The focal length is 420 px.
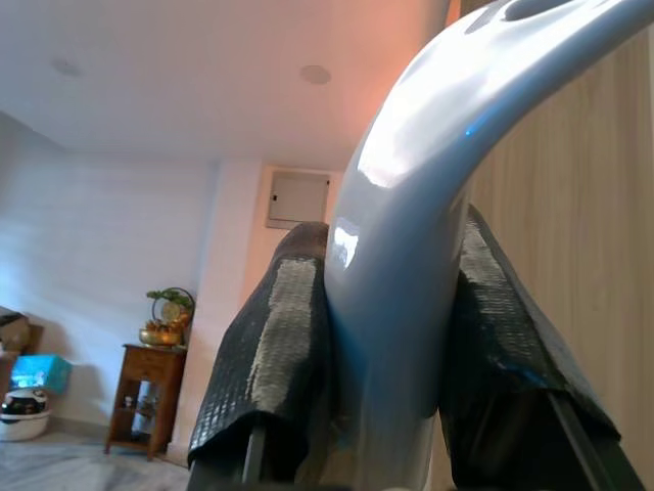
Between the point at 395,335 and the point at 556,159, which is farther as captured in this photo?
the point at 556,159

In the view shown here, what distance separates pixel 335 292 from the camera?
6.5 centimetres

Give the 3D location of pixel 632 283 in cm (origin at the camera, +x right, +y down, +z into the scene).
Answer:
(63.7, 9.4, 86.2)

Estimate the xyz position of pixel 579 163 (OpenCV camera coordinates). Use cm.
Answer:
(58.7, -17.5, 95.9)

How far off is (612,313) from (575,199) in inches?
9.94

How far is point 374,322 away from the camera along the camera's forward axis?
0.206 feet

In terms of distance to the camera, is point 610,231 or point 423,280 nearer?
point 423,280

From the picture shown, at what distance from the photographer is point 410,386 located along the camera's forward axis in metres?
0.07

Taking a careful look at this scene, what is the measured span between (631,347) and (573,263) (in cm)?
19.5

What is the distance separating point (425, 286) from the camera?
0.06 meters

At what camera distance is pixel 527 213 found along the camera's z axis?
93.5 cm

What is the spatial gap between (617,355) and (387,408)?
38.85 inches

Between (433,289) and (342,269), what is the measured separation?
0.046ft

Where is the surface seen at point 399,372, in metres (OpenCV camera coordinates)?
(0.012, 0.021, 0.066)

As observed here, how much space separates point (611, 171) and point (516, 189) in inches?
8.03

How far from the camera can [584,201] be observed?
3.000 feet

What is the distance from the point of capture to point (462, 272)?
67mm

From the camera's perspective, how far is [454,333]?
64mm

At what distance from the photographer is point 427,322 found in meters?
0.06

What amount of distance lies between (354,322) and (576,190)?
1.03 meters

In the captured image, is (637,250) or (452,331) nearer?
(452,331)
